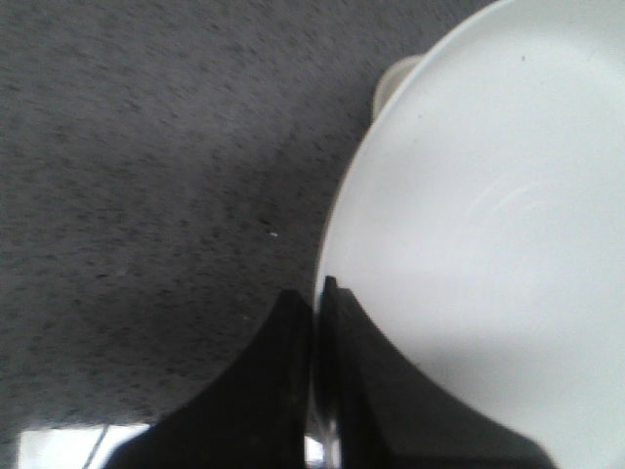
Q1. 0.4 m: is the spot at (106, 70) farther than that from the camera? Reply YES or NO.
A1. NO

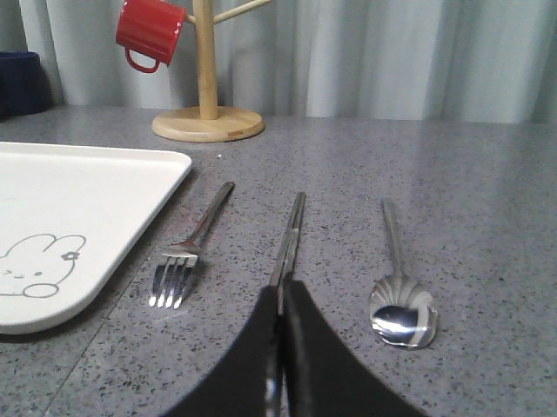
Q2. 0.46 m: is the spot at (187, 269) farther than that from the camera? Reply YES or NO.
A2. NO

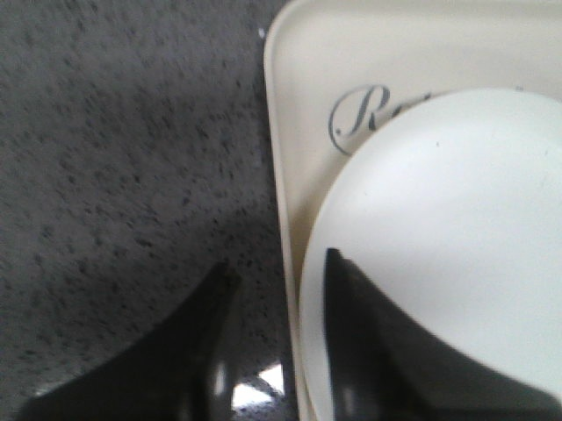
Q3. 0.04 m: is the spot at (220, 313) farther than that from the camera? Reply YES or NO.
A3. YES

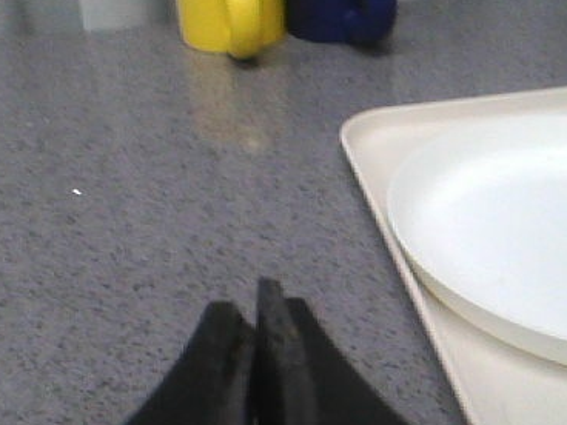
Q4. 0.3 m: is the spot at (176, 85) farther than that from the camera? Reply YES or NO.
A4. YES

